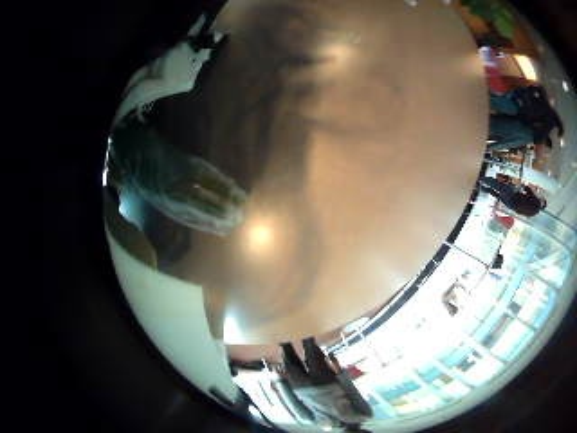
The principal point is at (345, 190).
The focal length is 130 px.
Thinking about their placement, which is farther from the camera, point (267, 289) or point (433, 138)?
point (433, 138)

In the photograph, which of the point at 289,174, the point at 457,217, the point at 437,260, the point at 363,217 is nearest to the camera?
the point at 289,174

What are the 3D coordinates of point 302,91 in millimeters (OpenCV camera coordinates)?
(-19, -44, 49)

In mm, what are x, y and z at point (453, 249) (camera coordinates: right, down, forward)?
(2076, 1149, 2051)

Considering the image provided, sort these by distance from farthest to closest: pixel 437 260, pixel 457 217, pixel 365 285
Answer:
pixel 437 260 > pixel 457 217 > pixel 365 285

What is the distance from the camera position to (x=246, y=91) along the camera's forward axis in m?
0.039

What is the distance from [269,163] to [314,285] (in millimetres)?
91

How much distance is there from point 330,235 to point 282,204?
0.034 meters

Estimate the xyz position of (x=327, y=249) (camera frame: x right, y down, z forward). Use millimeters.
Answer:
(-12, 38, 81)

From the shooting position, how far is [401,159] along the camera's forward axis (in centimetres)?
8.4

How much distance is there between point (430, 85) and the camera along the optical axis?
0.076 m

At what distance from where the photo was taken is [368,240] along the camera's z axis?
9.5 cm

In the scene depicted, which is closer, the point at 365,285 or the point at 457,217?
the point at 365,285

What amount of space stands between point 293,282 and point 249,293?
34 mm

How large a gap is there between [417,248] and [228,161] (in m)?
0.179

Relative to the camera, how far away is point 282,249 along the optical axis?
68mm

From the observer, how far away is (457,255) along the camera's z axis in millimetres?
1989

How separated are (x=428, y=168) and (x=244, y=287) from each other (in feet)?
0.536

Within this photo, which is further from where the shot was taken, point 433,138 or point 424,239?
point 424,239

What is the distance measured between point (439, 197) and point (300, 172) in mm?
134

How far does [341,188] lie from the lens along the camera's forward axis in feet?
0.237

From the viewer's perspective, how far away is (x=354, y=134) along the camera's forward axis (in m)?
0.066

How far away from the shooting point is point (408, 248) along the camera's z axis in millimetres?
127
